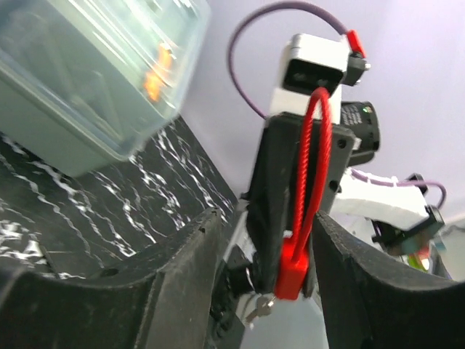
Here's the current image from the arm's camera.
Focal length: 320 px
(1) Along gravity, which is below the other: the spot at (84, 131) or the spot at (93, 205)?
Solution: The spot at (93, 205)
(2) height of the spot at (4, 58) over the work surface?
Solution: 11.6 centimeters
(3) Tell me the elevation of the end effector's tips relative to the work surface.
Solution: 34.6 centimeters
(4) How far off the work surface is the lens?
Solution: 40.7 centimeters
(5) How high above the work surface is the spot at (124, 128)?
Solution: 13.8 centimeters
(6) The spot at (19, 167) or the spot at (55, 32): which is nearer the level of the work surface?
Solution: The spot at (19, 167)
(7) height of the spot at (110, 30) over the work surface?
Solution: 20.9 centimeters
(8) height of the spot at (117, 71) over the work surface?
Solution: 19.0 centimeters
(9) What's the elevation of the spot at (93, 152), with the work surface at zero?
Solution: 8.6 centimeters
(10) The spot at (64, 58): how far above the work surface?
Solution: 15.8 centimeters
